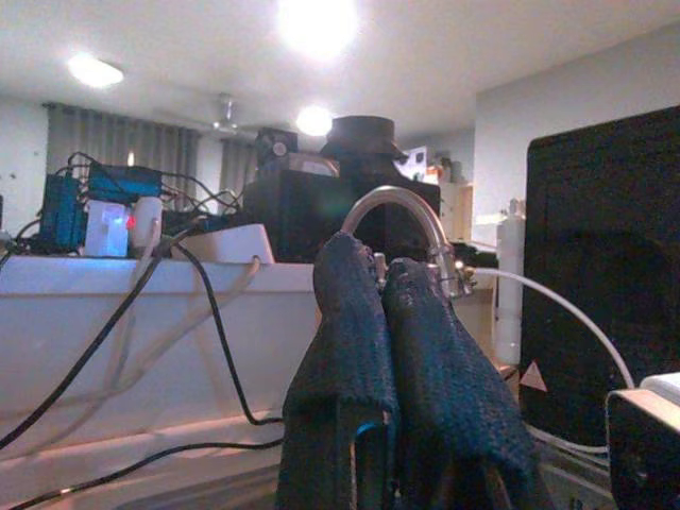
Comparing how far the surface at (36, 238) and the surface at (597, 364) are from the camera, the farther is the surface at (597, 364).
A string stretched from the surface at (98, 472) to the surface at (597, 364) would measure 0.600 metres.
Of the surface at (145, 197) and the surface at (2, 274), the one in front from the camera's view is the surface at (2, 274).
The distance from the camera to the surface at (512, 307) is 0.663 metres.
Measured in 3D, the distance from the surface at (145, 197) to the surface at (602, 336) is 0.549 metres.
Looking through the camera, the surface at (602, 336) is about 0.495 metres away.
